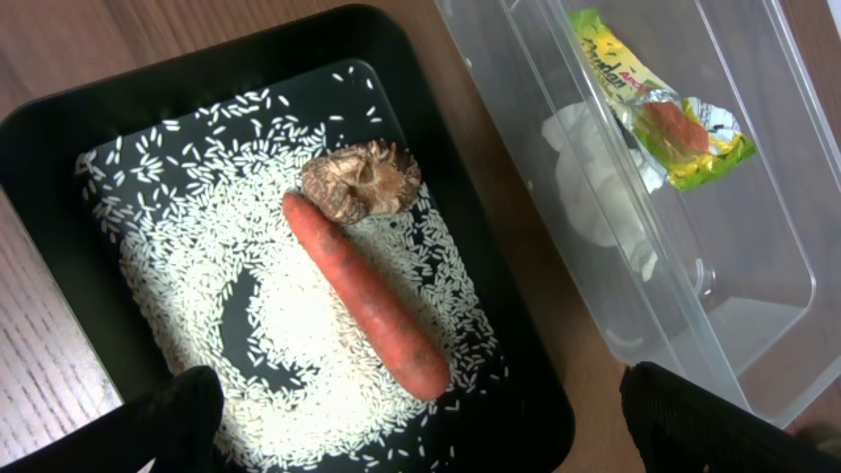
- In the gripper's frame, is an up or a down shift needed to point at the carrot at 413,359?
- Down.
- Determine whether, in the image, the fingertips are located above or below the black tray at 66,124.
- Below.
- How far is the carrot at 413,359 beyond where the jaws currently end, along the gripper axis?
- 0.102 m.
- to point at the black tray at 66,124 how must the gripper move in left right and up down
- Left 0.159 m; up 0.035 m.
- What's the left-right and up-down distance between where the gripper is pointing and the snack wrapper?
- Right 0.143 m; up 0.024 m.
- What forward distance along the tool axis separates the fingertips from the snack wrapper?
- 0.162 m.
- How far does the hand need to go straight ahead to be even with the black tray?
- 0.120 m.
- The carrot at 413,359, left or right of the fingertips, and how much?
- Left 0.005 m.
